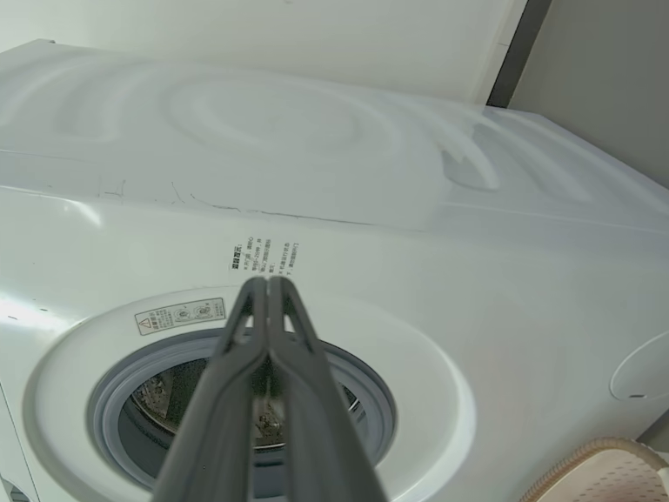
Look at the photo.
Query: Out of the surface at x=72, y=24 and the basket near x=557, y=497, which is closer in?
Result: the basket near x=557, y=497
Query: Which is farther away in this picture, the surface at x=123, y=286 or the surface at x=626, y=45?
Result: the surface at x=626, y=45
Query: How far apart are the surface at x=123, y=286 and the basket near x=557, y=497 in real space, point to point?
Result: 52.9 centimeters
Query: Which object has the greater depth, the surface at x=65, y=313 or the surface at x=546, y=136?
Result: the surface at x=546, y=136
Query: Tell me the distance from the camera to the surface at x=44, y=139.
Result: 32.0 centimeters
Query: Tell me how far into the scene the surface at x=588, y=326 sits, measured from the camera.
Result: 41.3 centimeters
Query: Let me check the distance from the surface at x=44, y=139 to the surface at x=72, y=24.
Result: 55.8 centimeters
